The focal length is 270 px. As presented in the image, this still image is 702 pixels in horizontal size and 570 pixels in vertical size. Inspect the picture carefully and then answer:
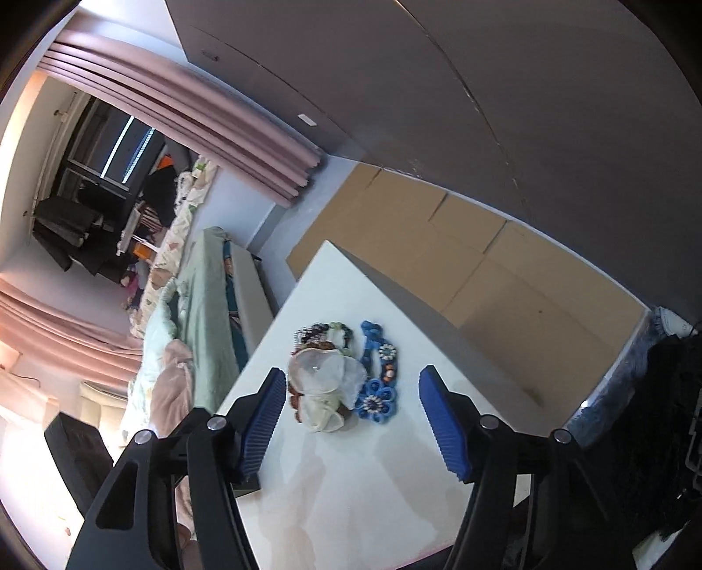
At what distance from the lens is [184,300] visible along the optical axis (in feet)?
3.26

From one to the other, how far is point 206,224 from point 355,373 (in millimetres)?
1752

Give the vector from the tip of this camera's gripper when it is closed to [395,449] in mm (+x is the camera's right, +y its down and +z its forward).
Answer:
(35, 86, 67)

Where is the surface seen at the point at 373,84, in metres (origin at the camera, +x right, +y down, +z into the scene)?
(0.054, -0.523, 0.496)

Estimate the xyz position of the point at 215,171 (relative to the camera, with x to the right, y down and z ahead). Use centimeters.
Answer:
(-85.5, -81.5, 140.4)

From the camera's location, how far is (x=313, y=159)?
1.55 meters

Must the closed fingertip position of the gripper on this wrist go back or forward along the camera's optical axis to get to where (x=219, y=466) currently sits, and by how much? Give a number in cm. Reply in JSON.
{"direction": "back", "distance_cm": 7.0}

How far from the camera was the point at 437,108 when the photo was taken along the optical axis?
439mm

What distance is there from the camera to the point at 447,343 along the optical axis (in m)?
0.24

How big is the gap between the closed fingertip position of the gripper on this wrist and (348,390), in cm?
9.8

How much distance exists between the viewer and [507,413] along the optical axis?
15.3 cm

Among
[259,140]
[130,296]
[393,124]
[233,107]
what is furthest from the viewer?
[130,296]

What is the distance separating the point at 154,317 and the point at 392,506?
120.1cm

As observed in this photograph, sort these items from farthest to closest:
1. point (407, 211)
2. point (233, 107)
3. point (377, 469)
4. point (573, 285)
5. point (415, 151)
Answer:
point (233, 107), point (407, 211), point (415, 151), point (573, 285), point (377, 469)

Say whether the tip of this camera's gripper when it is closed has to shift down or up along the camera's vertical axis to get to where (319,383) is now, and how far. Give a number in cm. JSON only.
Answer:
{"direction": "down", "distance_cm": 3.8}

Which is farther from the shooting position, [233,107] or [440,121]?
[233,107]

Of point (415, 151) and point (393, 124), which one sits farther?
point (415, 151)

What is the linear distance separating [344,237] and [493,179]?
0.72 m

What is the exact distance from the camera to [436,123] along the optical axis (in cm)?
49.9

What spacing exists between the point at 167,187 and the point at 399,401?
225.9 centimetres

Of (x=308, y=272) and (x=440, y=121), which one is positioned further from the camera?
(x=440, y=121)

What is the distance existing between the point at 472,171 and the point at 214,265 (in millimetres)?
1131

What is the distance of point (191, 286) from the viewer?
1066 mm

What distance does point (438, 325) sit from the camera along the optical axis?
29.3 cm

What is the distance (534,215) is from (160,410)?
44.38 inches

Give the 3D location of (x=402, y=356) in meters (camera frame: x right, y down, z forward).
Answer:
(0.044, 0.047, 0.224)

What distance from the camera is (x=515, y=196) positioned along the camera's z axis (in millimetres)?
529
